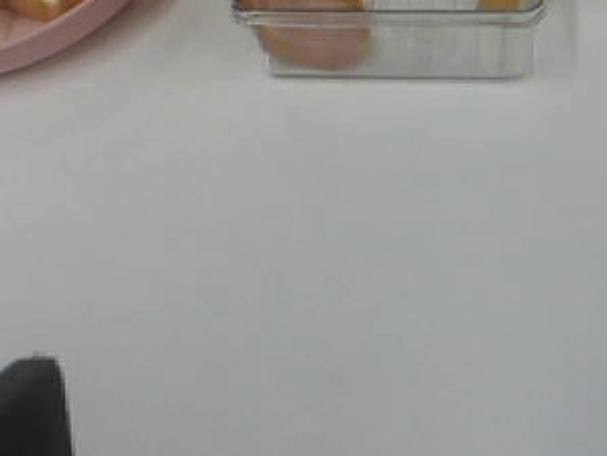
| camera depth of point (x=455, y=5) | 46.9 centimetres |
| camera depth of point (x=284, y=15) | 41.7 centimetres |
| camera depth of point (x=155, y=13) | 49.5 centimetres |
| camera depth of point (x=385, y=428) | 37.6 centimetres |
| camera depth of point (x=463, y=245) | 40.7 centimetres |
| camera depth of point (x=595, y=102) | 43.1 centimetres |
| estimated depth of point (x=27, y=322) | 42.1 centimetres |
